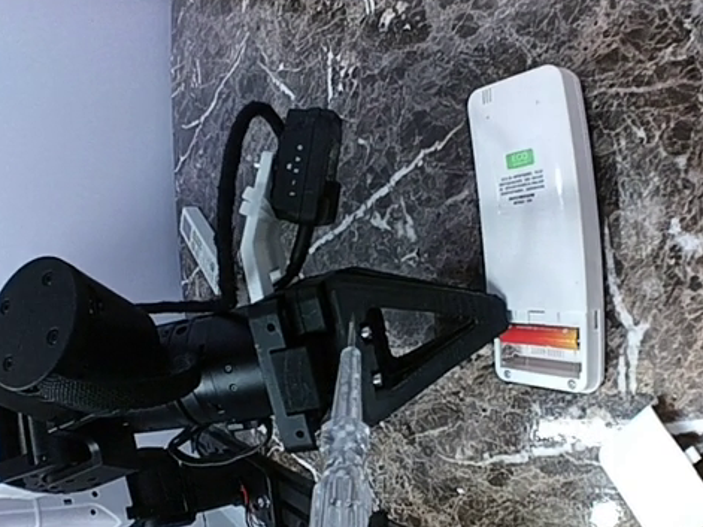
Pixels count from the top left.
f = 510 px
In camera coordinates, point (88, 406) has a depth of 7.1 inches.
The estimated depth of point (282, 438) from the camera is 7.8 inches.
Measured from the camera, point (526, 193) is 8.1 inches away.
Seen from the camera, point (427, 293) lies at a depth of 8.4 inches.
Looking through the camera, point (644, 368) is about 7.1 inches away.
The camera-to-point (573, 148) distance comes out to 7.2 inches.
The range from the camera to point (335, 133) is 8.9 inches.
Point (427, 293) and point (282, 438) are 3.3 inches apart.
